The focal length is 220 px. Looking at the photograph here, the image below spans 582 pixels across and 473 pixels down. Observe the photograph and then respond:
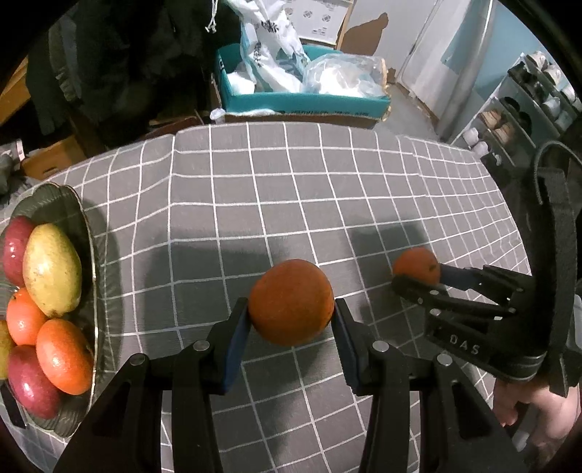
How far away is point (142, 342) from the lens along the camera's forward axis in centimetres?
13.0

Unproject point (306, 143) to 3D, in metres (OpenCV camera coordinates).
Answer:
(0.019, -0.115, 0.232)

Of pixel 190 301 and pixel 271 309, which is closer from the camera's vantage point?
pixel 271 309

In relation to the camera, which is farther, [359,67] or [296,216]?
[359,67]

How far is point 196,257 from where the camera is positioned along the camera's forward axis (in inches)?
6.32

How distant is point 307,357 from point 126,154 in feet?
0.890

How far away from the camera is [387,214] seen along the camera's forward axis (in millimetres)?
241

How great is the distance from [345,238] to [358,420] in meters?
0.173

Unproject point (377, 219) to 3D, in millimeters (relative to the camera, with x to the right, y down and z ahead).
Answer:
(98, -29, 235)

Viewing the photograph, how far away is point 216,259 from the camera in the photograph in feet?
0.546

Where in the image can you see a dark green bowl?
[79,215]

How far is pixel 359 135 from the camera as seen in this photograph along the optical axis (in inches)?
9.73

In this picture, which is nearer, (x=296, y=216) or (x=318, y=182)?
(x=296, y=216)

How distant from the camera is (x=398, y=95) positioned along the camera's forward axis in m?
1.247

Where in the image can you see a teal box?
[302, 104]

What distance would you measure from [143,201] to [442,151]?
451 millimetres

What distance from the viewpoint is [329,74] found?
1.174 feet

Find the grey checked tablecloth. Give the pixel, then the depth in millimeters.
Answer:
(291, 189), 217 millimeters

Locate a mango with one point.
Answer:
(51, 269)

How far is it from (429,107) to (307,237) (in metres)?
1.775

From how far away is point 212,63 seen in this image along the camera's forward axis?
0.342 meters
